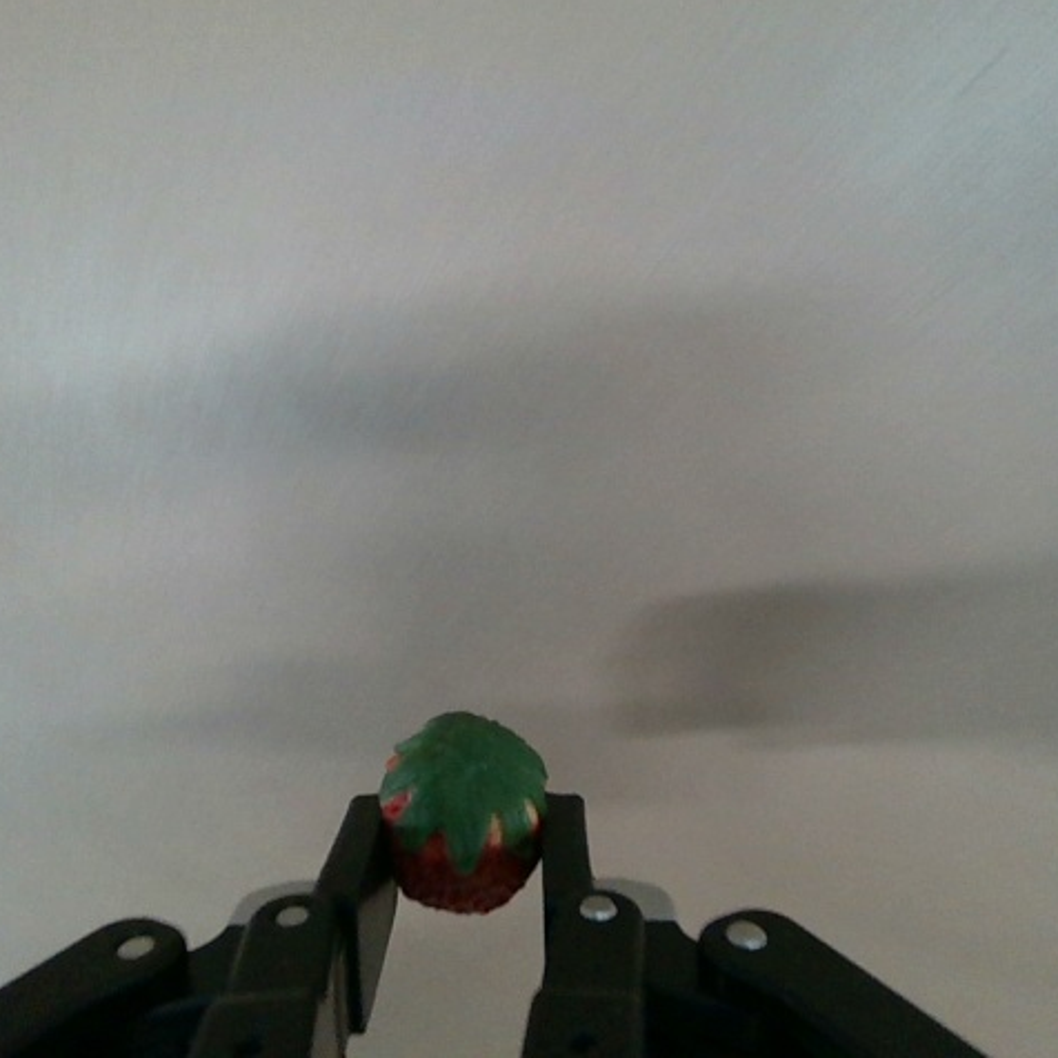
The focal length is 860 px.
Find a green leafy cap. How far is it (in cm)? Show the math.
Position in the image: (463, 814)
Endpoints: (399, 761), (532, 822)
Span in pixels = sqrt((532 - 399)^2 + (822 - 761)^2) = 146 px
Real span ≈ 2.6 cm
Depth = focal length * real span / span in pixels = 860 * 2.6 / 146 = 15.3 cm
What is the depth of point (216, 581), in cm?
22.8
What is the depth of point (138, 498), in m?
0.226
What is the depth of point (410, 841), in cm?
14.4
